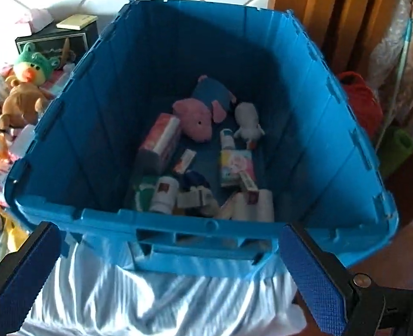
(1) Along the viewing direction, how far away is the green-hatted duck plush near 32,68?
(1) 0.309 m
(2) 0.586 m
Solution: 2
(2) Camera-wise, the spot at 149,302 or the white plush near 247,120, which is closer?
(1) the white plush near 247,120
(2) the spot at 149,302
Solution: 2
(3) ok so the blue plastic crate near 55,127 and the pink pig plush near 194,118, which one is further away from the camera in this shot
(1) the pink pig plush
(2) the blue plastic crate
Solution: 1
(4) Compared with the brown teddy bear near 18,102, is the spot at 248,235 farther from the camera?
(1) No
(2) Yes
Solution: 1
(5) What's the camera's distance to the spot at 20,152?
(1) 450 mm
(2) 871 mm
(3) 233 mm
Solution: 1
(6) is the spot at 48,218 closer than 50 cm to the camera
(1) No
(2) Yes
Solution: 2
